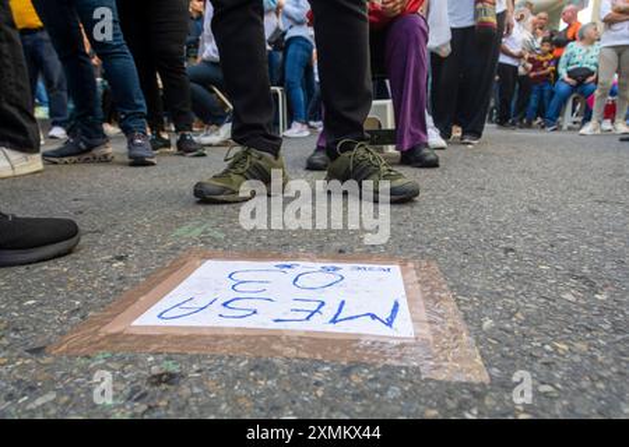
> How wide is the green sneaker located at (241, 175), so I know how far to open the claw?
0.10 metres
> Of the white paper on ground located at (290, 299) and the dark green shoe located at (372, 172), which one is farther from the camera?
The dark green shoe sits farther back.
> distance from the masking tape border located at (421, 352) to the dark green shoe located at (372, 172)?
Somewhere around 0.60 metres.
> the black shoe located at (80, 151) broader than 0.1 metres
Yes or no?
No
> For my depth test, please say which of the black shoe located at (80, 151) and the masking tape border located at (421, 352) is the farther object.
The black shoe is the more distant one.
